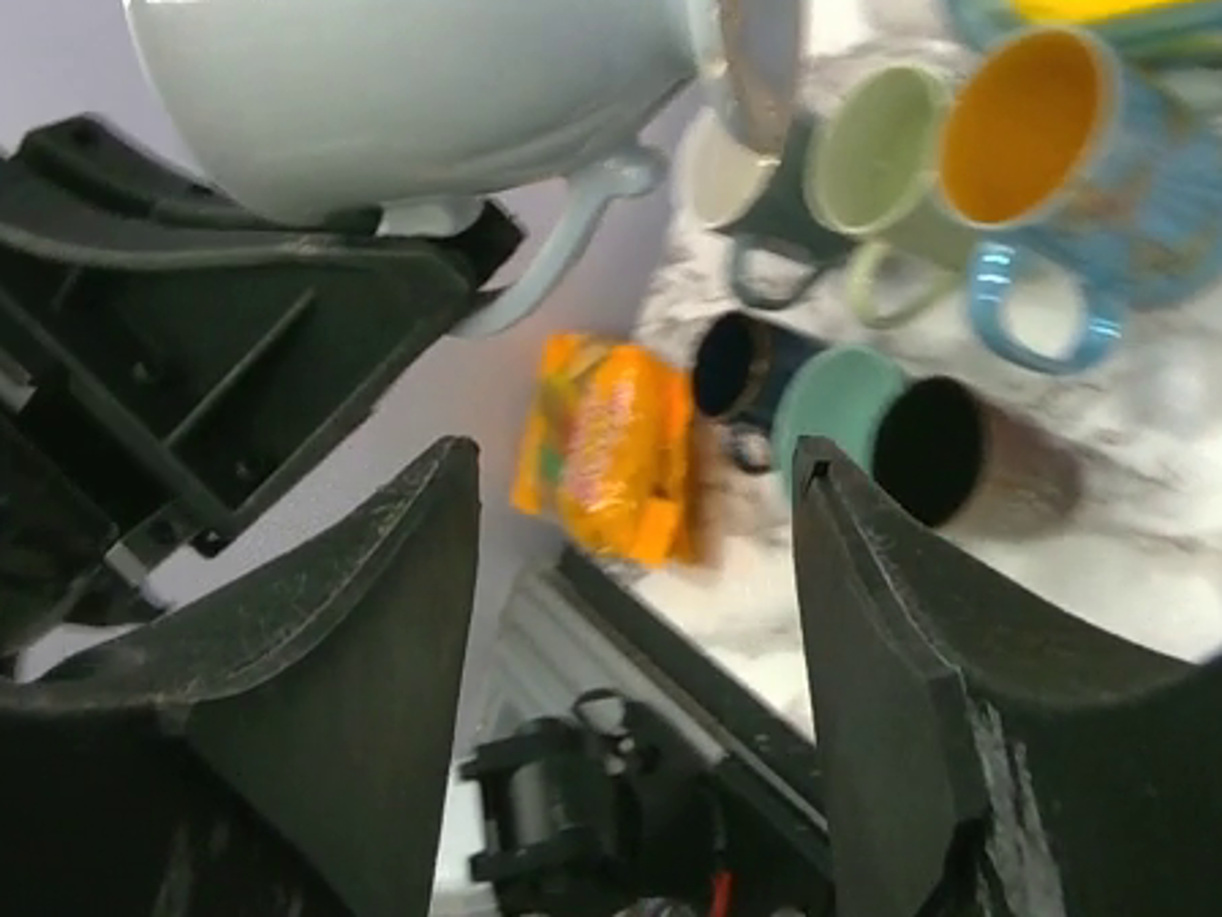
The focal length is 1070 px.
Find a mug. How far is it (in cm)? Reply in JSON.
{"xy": [1122, 194], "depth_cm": 39.6}
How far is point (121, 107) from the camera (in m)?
0.627
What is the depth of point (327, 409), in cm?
22.9
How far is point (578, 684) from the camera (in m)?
0.742
